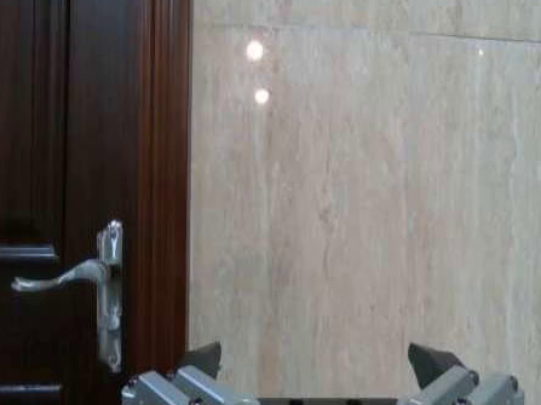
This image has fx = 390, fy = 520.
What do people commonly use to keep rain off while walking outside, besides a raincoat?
An umbrella

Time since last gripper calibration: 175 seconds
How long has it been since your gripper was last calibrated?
It has been 175 seconds since my gripper was last calibrated.

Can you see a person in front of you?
No, nobody is in view.

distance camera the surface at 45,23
56 centimetres

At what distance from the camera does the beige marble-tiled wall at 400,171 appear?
46 centimetres

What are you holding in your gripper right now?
My gripper is open and isn't holding anything.

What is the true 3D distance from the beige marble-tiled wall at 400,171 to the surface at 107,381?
44 centimetres

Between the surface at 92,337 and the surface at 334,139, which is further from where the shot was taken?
the surface at 92,337

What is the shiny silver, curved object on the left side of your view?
A door handle

